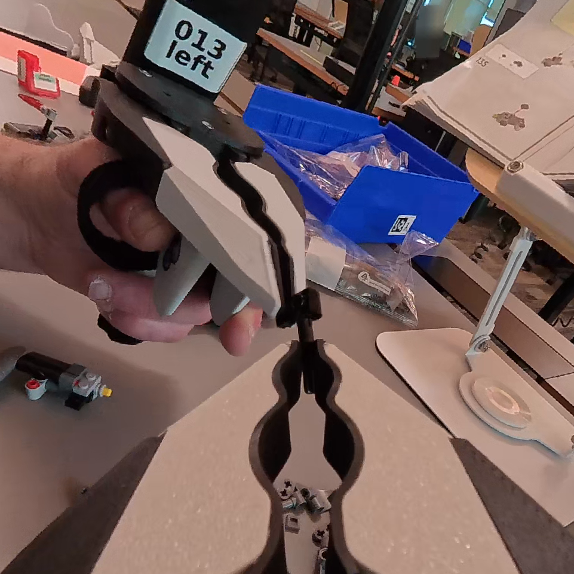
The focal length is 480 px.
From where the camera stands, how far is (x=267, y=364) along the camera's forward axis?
4.54 inches

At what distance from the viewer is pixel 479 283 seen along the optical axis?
70.5 centimetres

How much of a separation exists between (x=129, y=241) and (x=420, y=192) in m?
0.511

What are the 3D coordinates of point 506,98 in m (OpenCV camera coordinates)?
(0.192, -0.155, 0.453)

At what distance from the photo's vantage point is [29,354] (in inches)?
10.70

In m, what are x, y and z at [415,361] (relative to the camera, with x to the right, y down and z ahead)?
(0.123, 0.073, 0.445)

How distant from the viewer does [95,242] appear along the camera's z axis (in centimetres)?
21.6

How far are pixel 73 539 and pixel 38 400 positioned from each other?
0.743 feet

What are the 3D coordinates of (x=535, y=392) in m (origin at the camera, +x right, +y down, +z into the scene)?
(0.259, 0.111, 0.474)

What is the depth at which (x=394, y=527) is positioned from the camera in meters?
0.068

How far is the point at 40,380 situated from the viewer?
10.55 inches

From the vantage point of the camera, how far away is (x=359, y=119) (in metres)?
0.806

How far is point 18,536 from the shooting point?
198 millimetres

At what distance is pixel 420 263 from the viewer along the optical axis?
678 millimetres
